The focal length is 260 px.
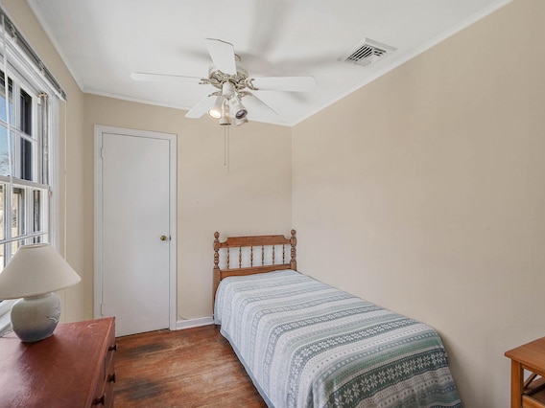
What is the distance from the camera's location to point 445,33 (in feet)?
5.45

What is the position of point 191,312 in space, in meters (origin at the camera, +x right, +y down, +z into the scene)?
(-0.93, 1.25, 3.00)

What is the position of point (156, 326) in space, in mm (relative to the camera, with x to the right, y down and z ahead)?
(-1264, 1339, 2866)

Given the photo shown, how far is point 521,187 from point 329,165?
5.45 feet

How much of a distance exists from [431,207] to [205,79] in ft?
5.78

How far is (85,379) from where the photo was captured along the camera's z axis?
0.88 m

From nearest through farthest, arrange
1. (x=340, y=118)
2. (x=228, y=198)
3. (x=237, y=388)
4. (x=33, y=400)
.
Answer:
(x=33, y=400)
(x=237, y=388)
(x=340, y=118)
(x=228, y=198)

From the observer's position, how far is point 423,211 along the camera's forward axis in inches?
71.5

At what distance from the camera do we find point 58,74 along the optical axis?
6.17 feet

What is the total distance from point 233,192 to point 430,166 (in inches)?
83.7

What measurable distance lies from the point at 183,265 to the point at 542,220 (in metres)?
2.94

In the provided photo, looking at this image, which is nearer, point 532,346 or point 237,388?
point 532,346

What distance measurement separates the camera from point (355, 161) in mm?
2446

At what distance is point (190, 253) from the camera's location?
2989 mm

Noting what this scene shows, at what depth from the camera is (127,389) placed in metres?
1.99

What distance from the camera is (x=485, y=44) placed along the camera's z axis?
58.3 inches

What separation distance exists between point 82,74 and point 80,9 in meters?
0.91

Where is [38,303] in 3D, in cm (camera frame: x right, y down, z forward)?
(-97, 41, 110)

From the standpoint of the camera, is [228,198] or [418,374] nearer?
[418,374]

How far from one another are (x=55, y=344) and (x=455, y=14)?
2.65 metres

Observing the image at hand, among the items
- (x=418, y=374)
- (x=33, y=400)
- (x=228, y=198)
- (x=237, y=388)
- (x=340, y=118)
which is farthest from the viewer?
(x=228, y=198)

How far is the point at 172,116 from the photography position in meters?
2.93

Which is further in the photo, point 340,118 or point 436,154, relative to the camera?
point 340,118
